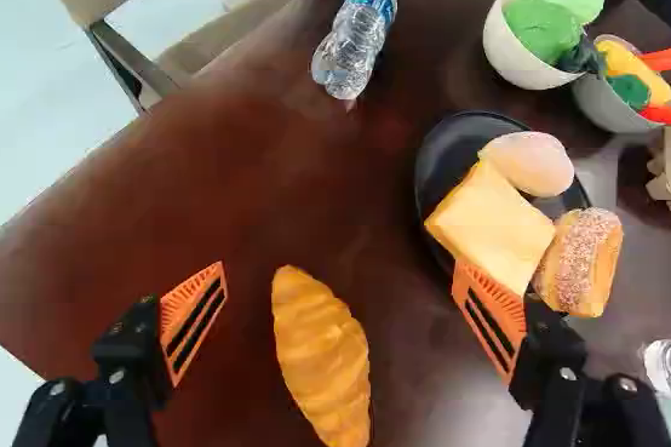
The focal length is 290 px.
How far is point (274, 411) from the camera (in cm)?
21.8
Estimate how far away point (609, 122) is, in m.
0.424
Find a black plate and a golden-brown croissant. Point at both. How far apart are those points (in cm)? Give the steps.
Black plate: at (439, 144), depth: about 34.2 cm
Golden-brown croissant: at (322, 362), depth: about 20.0 cm
Difference across the image: about 22.0 cm
Depth difference = 34.2 - 20.0 = 14.2 cm
Total distance = sqrt(difference across the image^2 + depth difference^2) = sqrt(22.0^2 + 14.2^2) = 26.2 cm
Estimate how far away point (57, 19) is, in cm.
105.9
